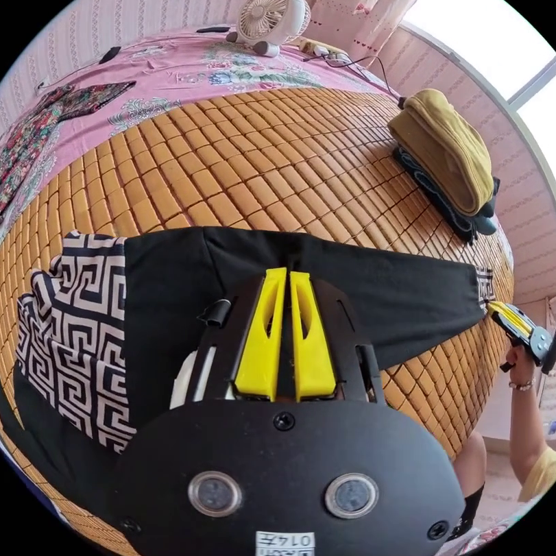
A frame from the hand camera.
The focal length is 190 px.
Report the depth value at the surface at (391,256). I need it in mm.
221 mm.
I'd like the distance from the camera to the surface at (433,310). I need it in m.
0.216 m.
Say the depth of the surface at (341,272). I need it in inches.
8.0 in.
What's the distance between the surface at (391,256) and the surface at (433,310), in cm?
10.4 cm.
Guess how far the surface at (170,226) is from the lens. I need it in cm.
17.9 cm.
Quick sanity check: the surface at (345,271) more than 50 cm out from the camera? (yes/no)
No.
